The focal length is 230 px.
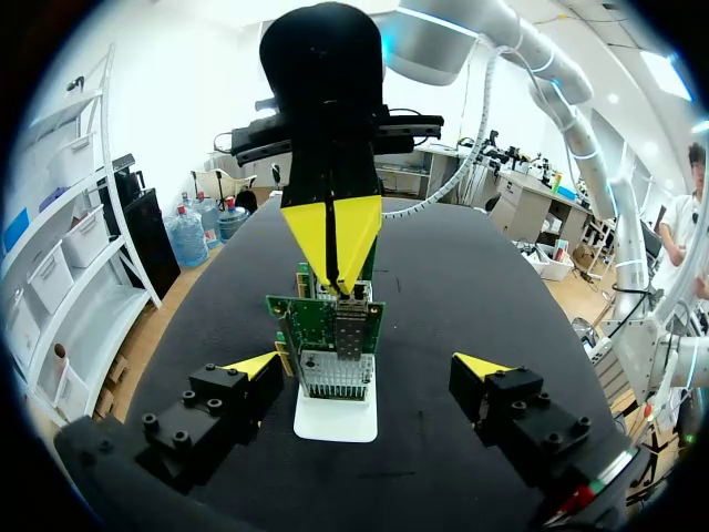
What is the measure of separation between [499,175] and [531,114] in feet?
5.20

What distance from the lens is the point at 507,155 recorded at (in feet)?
5.36

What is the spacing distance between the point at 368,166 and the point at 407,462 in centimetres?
24.2

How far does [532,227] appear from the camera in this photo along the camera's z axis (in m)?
1.70

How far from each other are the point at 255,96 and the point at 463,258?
3284 millimetres

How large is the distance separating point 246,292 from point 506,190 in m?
2.09

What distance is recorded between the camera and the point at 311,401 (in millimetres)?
205

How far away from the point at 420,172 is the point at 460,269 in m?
2.40

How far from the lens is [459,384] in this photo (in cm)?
9.0

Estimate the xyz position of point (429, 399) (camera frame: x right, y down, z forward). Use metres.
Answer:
(0.069, 0.140, 0.220)

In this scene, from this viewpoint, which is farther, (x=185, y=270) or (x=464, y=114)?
(x=464, y=114)

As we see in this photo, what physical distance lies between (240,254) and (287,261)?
0.10 m

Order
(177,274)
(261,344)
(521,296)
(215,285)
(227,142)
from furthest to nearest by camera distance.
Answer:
(227,142)
(177,274)
(521,296)
(215,285)
(261,344)

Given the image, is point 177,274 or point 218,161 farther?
point 218,161

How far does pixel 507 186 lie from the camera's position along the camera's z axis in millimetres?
1652

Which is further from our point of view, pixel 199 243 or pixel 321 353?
pixel 199 243

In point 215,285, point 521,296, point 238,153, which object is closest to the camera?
point 238,153

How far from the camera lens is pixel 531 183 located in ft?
5.53

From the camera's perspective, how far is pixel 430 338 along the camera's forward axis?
289mm

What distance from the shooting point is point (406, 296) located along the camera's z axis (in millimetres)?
351

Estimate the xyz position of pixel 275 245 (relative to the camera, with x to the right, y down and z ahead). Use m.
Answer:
(-0.179, -0.051, 0.437)

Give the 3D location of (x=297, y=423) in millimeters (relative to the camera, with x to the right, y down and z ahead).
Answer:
(-66, 148, 183)

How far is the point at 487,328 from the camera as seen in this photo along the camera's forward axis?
1.001 ft
